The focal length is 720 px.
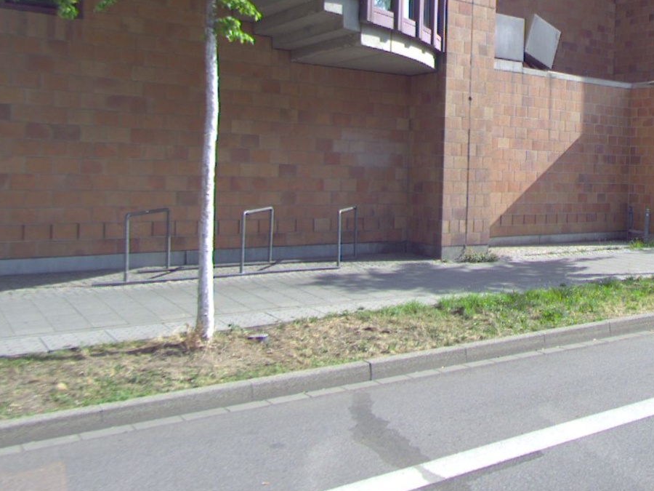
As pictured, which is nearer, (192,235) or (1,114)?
(1,114)

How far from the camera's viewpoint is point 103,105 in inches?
386

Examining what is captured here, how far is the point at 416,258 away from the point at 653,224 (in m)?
6.36

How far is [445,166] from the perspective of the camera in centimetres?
1122

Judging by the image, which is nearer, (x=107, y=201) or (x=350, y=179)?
(x=107, y=201)

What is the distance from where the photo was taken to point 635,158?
579 inches

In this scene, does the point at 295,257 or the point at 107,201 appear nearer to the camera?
the point at 107,201

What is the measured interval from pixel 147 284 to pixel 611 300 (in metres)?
5.46

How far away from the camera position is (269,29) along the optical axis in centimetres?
1039

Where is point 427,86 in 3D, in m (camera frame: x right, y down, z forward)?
(1.63, -2.50, 11.55)

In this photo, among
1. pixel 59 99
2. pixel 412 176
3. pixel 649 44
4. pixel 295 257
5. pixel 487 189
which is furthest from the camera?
pixel 649 44

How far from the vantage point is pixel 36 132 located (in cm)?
950

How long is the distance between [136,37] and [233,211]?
2597 millimetres

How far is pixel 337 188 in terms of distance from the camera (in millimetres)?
11517

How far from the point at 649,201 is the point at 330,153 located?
7460 millimetres

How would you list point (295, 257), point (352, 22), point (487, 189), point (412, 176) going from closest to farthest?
1. point (352, 22)
2. point (295, 257)
3. point (412, 176)
4. point (487, 189)

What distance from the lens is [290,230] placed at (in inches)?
441

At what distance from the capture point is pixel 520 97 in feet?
43.1

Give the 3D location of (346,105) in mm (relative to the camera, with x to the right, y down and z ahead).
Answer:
(325, -2139, 11428)

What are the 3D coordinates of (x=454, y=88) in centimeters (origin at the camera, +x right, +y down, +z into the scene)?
(201, -238, 1113)

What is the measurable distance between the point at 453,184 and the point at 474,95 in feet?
4.76

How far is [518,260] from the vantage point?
1142 centimetres

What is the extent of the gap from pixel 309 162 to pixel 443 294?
12.1 ft
